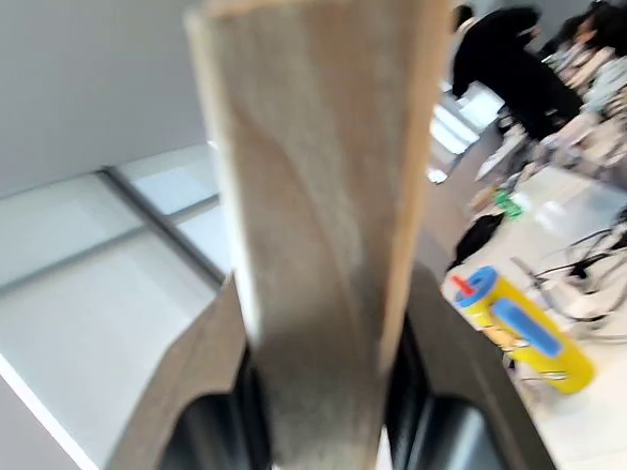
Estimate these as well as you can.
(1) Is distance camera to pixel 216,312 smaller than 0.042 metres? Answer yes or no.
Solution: No.
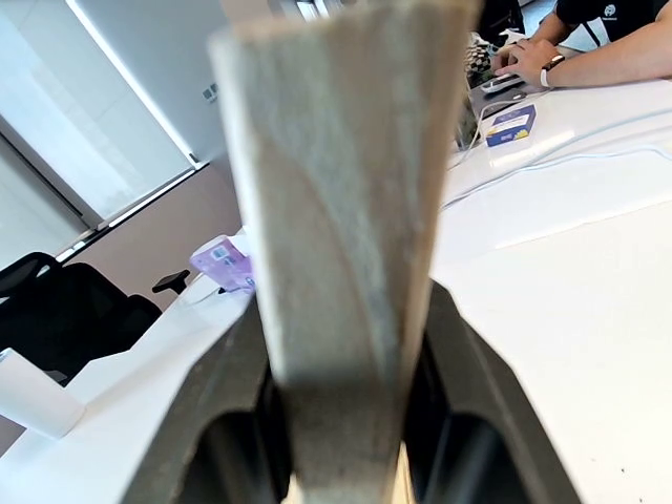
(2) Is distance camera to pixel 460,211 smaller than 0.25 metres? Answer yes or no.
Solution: No.
